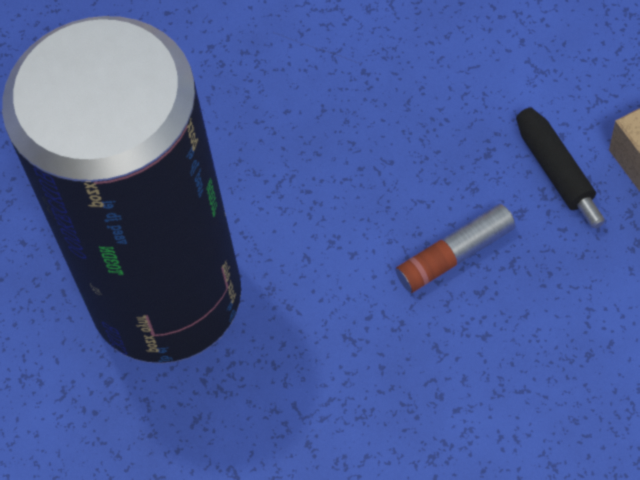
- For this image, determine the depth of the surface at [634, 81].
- 566 millimeters
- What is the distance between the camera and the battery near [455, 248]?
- 527 millimeters
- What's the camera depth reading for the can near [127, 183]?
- 413 millimeters
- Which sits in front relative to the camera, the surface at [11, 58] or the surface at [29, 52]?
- the surface at [29, 52]
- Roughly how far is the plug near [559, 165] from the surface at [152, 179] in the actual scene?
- 178 millimeters
